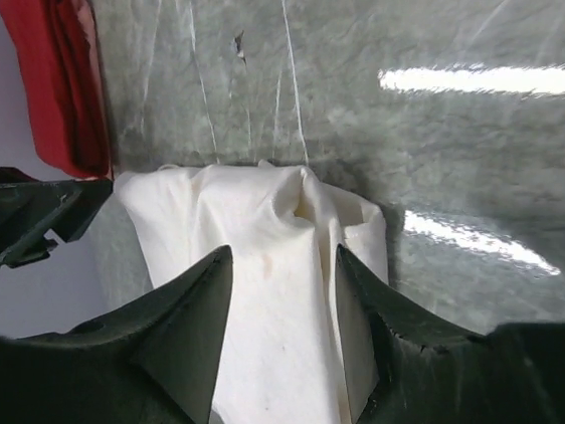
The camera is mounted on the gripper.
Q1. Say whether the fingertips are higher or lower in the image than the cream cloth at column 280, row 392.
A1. higher

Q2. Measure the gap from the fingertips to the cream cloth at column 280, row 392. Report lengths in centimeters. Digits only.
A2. 14.4

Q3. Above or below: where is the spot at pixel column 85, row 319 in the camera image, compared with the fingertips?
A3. below

